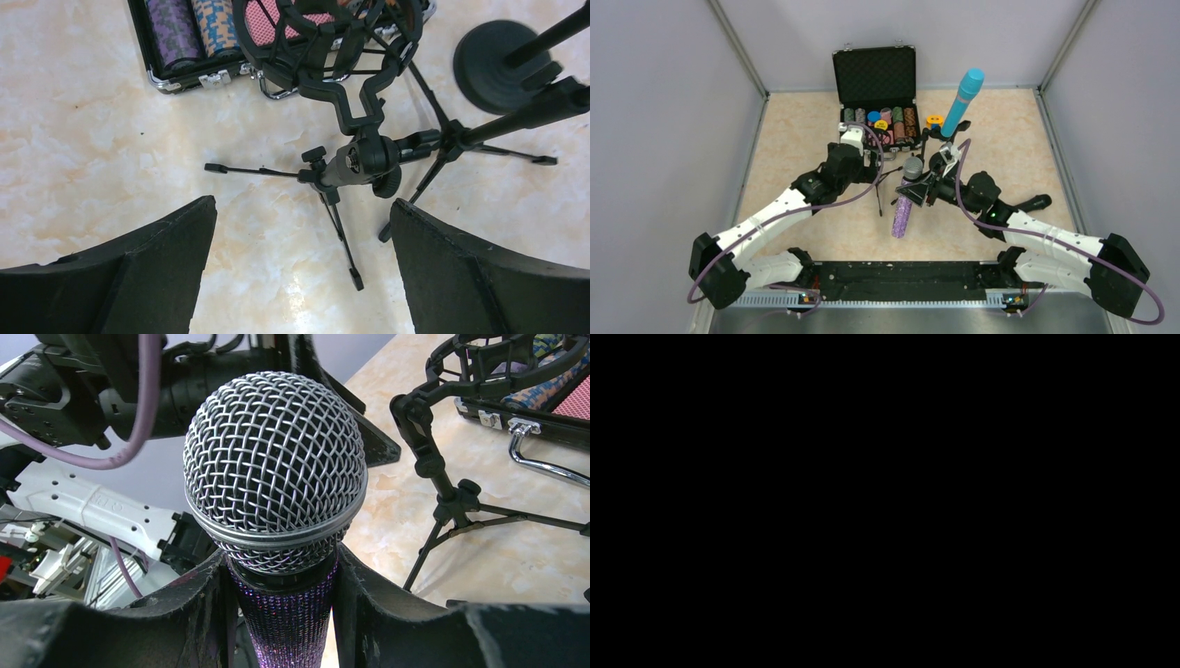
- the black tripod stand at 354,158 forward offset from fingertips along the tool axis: 0.5 centimetres.
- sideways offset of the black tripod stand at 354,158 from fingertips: Right: 2.4 centimetres.
